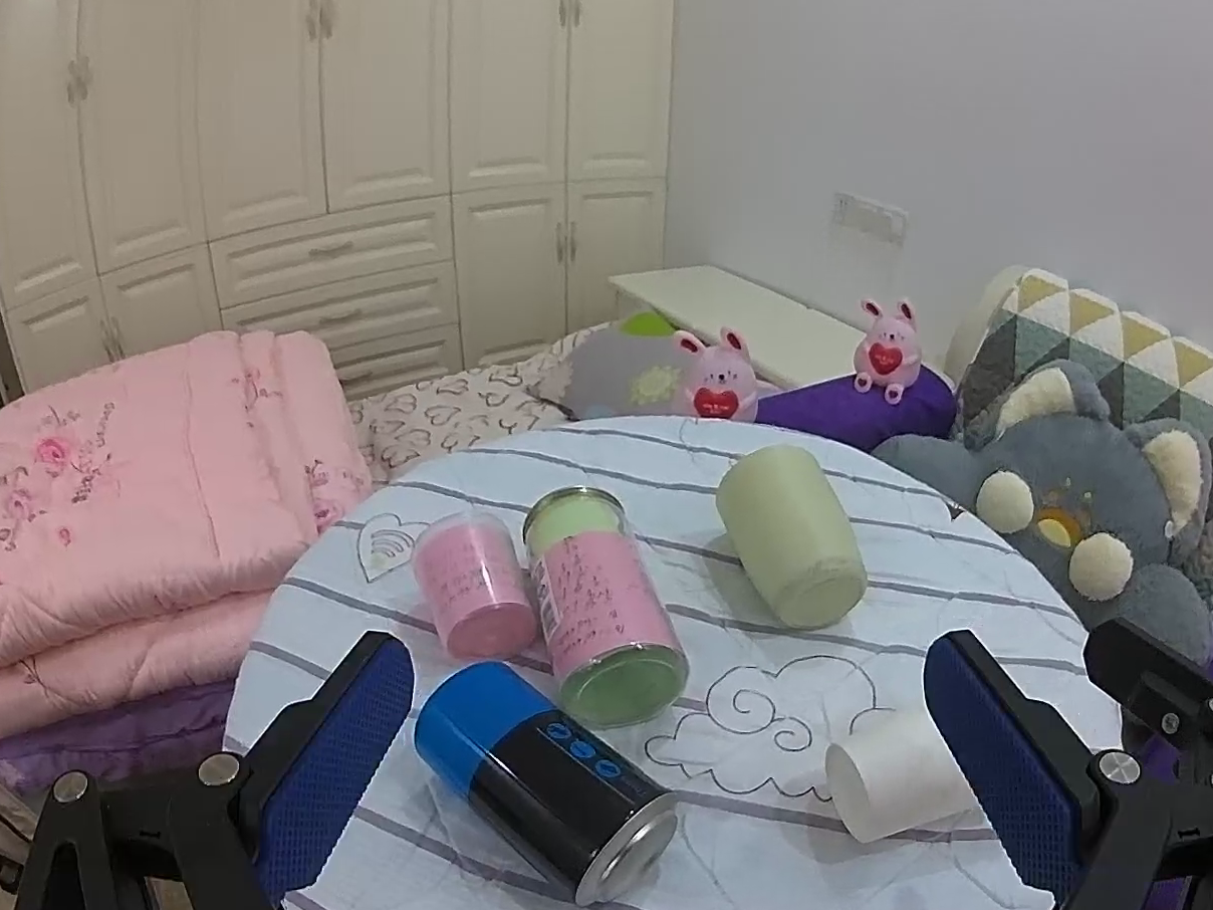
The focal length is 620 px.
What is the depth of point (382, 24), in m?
1.339
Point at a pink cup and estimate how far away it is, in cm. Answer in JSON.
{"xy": [463, 560], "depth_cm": 32.5}
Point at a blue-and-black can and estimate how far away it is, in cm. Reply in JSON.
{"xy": [552, 787], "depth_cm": 21.2}
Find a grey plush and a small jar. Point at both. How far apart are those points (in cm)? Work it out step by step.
Grey plush: pixel (1087, 470), depth: about 72.5 cm
Small jar: pixel (619, 660), depth: about 27.9 cm
Offset across the image: about 62.3 cm
Depth offset = 72.5 - 27.9 = 44.6 cm
Total distance = sqrt(offset across the image^2 + depth offset^2) = sqrt(62.3^2 + 44.6^2) = 76.6 cm
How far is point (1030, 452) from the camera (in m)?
0.804
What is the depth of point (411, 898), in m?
0.204
